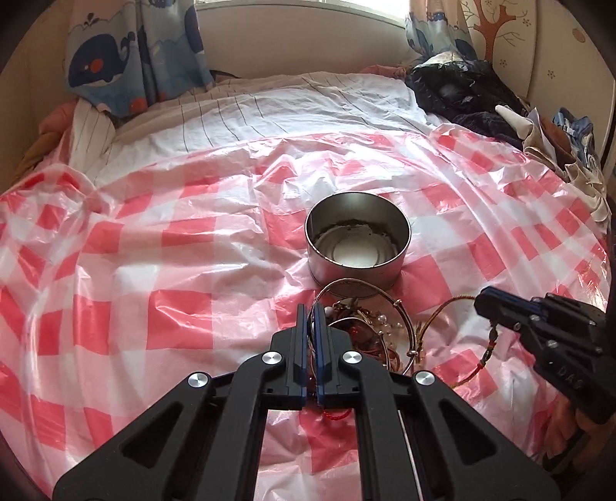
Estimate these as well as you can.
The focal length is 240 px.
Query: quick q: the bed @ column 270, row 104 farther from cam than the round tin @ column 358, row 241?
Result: Yep.
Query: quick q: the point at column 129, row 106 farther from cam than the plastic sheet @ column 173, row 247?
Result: Yep.
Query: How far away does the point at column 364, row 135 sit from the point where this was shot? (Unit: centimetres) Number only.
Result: 44.7
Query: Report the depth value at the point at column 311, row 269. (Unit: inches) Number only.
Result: 9.1
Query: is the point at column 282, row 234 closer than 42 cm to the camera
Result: Yep.
